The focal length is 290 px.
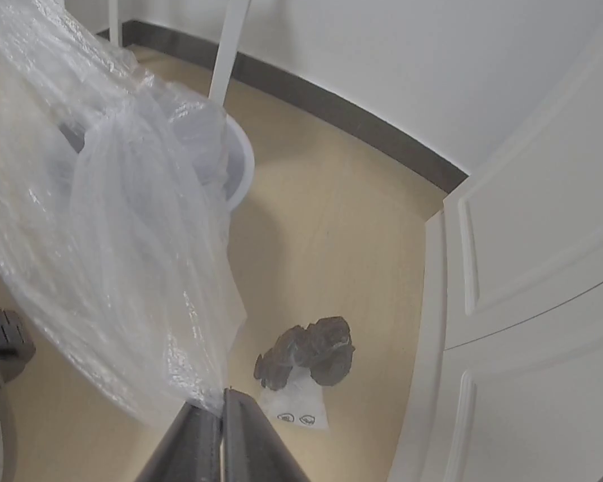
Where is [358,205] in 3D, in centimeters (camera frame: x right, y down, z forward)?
(14.0, -8.6, 72.6)

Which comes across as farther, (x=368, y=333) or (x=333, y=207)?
(x=333, y=207)

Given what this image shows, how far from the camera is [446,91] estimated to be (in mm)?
727

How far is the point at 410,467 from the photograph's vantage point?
39.4 centimetres

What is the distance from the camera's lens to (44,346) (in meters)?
0.29

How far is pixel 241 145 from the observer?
0.32 meters

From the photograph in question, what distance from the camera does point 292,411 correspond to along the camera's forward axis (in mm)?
374

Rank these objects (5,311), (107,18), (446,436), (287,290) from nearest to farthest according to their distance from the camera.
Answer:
(5,311) → (446,436) → (287,290) → (107,18)

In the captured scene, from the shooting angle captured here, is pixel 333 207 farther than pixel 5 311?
Yes

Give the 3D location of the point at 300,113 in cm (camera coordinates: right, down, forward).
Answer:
(0.8, -38.2, 84.9)

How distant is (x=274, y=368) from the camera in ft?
1.19

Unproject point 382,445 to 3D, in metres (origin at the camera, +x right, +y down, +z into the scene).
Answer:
(0.159, 0.346, 0.452)

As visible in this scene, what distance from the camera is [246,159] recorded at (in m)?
0.31

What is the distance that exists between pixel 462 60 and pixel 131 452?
1.04 m

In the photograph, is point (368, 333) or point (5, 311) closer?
point (5, 311)

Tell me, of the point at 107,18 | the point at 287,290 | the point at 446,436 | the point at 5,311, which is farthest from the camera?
the point at 107,18

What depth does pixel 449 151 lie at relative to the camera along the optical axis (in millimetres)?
853

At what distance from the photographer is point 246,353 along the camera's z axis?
433 millimetres

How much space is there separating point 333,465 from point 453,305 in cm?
34.5

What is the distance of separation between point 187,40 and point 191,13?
0.279 ft

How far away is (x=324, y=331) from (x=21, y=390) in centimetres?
42.8

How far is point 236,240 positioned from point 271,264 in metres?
0.08

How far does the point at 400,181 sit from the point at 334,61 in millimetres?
384
